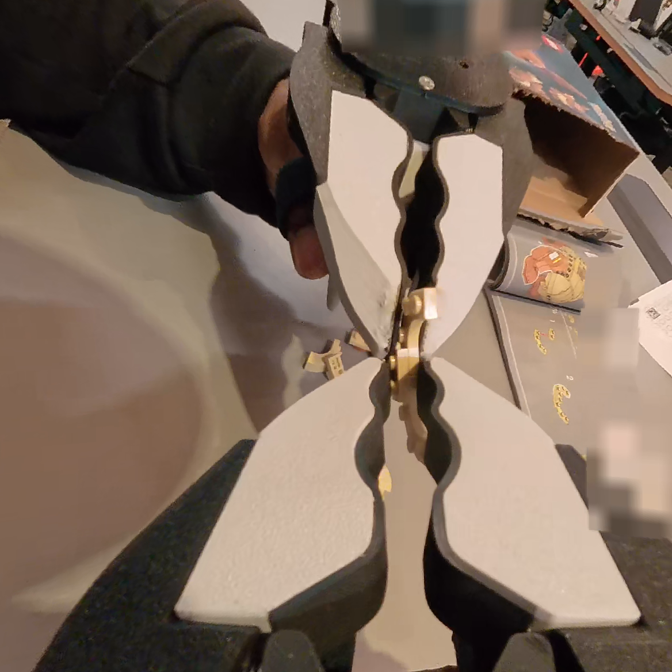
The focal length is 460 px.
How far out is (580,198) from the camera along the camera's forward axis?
1.741ft

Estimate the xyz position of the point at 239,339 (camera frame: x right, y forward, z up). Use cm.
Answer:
(-4.8, 26.3, -0.4)

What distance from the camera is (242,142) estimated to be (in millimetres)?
273

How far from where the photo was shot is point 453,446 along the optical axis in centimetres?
9.0

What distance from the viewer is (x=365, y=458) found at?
91 millimetres

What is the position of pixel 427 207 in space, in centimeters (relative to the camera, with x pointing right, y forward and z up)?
(3.5, 17.1, 4.5)

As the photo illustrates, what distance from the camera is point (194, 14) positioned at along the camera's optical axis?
0.269 meters

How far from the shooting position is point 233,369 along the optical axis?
249 millimetres

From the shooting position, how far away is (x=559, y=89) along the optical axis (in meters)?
0.497

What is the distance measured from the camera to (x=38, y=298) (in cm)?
24.8

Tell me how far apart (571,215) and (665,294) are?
0.434 ft

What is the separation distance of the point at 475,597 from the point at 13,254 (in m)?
0.273

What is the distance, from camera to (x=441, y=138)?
6.71 inches

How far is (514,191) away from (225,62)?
17.4cm

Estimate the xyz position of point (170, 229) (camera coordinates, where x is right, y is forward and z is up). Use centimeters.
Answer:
(-9.2, 30.4, 5.9)
